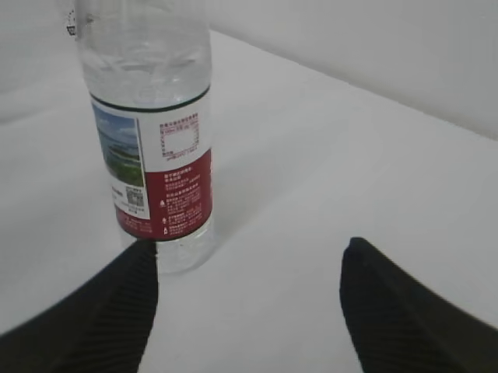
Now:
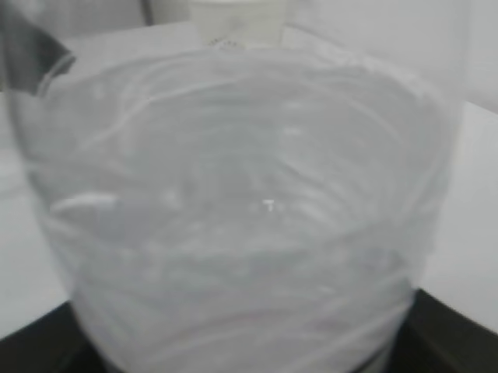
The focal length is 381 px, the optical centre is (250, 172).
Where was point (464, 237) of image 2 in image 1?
[262, 128]
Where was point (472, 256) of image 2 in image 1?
[266, 136]
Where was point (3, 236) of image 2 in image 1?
out of view
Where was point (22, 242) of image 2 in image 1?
out of view
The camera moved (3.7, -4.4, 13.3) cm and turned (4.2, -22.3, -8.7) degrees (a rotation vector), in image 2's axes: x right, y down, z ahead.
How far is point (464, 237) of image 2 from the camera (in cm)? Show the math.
Same point in image 1: (262, 128)
Lens distortion: small
With the camera's turn undone = (262, 128) rotated by (-4.2, 22.3, 8.7) degrees = (425, 168)
Shift in y = 168 - 237 = -69 px
Pixels from centre = 168 - 172 = -4 px
Depth = (focal length * move down - pixels from centre * move ahead) / shift = (381 * (-4.4) - (-4) * 13.3) / (-69) = (-1676.4 - (-53.2)) / (-69) = -1623.2 / (-69) = 23.5 cm
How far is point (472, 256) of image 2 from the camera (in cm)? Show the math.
Same point in image 1: (266, 136)
Lens distortion: small
With the camera's turn undone = (266, 136) rotated by (-4.2, 22.3, 8.7) degrees = (428, 177)
Shift in y = 177 - 256 = -79 px
Pixels from centre = 177 - 172 = 5 px
Depth = (focal length * move down - pixels from centre * move ahead) / shift = (381 * (-4.4) - 5 * 13.3) / (-79) = (-1676.4 - 66.5) / (-79) = -1742.9 / (-79) = 22.1 cm
